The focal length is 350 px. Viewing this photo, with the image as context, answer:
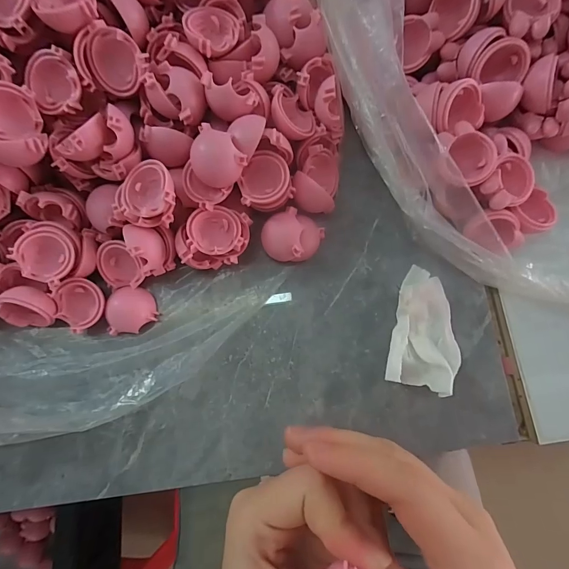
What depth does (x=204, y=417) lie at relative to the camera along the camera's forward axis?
0.666ft

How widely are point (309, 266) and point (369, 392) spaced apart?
0.085 m

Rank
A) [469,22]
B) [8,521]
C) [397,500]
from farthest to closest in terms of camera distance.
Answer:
[8,521] → [469,22] → [397,500]

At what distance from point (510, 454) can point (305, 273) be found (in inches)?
44.61

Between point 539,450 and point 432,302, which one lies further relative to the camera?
point 539,450

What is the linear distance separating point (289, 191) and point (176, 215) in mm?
68

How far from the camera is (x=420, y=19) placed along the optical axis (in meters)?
0.206

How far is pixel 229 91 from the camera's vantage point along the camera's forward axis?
0.186 m

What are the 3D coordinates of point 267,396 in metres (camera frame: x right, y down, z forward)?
(-0.010, 0.067, 0.206)

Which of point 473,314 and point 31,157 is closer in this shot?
point 31,157

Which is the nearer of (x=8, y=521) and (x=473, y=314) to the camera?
(x=473, y=314)

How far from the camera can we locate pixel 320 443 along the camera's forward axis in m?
0.141

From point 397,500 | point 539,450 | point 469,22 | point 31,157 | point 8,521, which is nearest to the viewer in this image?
point 397,500

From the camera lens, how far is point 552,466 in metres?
0.949

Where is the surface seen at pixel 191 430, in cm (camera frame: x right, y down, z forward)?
(-5.5, 8.6, 20.2)

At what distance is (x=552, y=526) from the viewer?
93.8cm

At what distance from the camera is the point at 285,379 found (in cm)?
20.8

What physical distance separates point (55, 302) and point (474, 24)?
0.959ft

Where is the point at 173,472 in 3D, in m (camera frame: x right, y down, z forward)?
(-0.064, 0.108, 0.197)

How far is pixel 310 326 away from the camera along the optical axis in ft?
0.705

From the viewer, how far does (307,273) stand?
22.2 cm

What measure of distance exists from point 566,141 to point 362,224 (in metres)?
0.141

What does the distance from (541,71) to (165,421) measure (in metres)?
0.289
